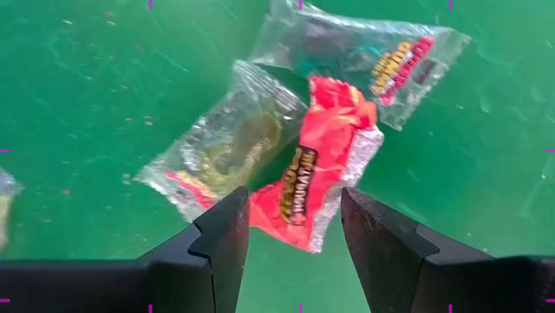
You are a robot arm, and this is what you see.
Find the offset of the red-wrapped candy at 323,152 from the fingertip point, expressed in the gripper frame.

Right: 6 millimeters, up: 22 millimeters, back: 2 millimeters

